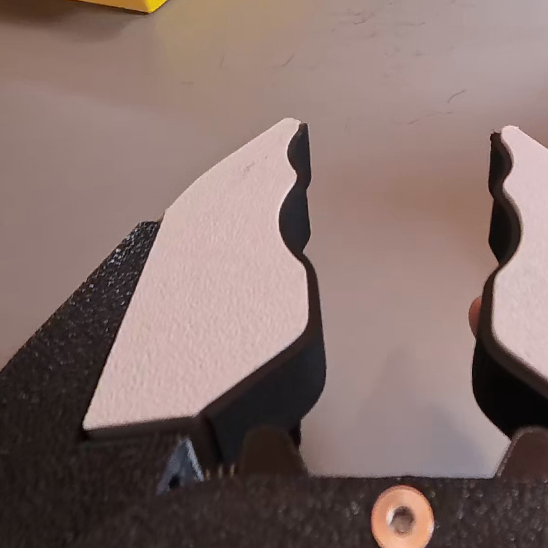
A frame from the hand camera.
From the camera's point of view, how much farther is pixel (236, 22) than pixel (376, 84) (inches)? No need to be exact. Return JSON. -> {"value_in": 2}
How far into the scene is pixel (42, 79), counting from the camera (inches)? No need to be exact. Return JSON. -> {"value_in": 12}
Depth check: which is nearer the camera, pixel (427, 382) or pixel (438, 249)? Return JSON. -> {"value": "pixel (427, 382)"}
